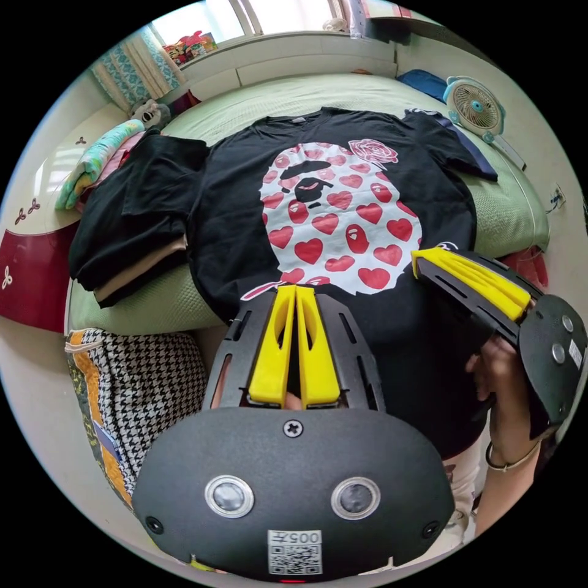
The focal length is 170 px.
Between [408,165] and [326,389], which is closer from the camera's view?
[326,389]

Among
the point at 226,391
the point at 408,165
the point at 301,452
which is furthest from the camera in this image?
the point at 408,165

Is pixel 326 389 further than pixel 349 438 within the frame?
Yes

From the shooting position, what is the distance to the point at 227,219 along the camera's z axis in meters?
0.236

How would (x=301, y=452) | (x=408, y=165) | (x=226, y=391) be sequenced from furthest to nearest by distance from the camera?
(x=408, y=165) > (x=226, y=391) > (x=301, y=452)

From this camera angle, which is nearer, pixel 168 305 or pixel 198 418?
pixel 198 418

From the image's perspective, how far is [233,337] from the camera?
8.3 centimetres

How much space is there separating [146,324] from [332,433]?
34.8 cm

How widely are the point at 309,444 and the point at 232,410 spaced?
0.092 feet

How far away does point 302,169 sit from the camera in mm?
237

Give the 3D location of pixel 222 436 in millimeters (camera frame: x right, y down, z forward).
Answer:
(-24, 45, 42)

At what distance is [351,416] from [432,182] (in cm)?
35.9

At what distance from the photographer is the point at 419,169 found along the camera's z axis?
210 mm

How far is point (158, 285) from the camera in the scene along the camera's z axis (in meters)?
0.234

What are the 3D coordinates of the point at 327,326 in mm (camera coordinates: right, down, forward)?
(17, 16, 92)

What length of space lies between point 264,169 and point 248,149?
0.109 m

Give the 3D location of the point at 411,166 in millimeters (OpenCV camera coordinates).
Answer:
(205, -235, 213)

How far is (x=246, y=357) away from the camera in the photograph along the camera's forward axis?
0.074 metres

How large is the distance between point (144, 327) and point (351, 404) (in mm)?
356

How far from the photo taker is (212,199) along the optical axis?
0.829ft

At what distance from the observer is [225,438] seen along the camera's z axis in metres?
0.042

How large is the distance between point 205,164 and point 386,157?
373 mm

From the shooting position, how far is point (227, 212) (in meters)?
0.238
